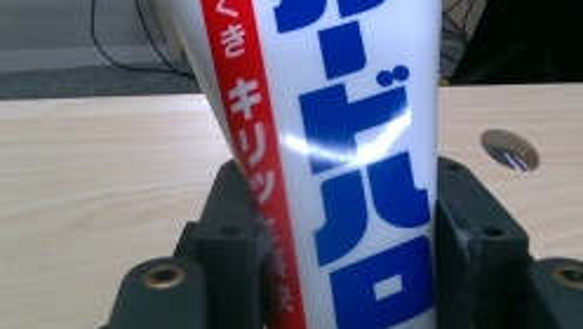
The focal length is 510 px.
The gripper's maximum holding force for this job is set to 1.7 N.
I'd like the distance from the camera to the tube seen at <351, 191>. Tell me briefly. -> The tube seen at <351, 191> sits about 8.1 cm away.
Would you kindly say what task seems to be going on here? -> The gripper seems to be grasping or holding a white tube with blue and red Japanese print above a table.
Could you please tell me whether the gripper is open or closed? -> The gripper is partly open, with its jaws closed around an item between them.
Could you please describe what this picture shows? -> A white tube with large blue Japanese lettering and a red stripe is held between two dark gripper jaws, with a light wood-look tabletop with a round hole and some dark cables behind it.
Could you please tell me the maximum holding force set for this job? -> The maximum holding force is set to 1.7 N.
